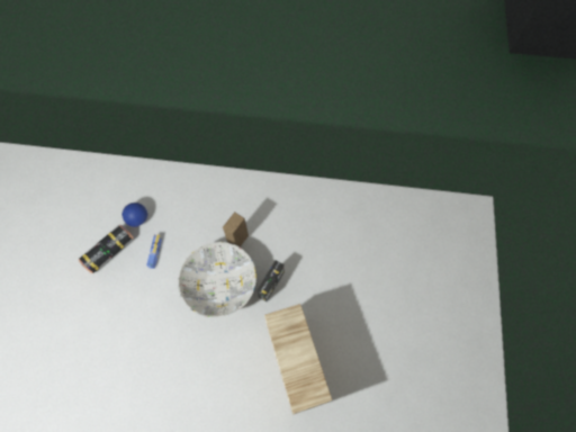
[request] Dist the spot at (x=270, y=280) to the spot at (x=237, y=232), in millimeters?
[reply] 141 millimetres
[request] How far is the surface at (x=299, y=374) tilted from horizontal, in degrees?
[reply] 0 degrees
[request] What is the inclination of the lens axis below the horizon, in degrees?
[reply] 65 degrees
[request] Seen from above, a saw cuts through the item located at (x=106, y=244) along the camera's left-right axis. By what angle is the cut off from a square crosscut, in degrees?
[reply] 44 degrees
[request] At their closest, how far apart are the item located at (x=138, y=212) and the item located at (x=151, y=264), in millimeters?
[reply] 43 millimetres
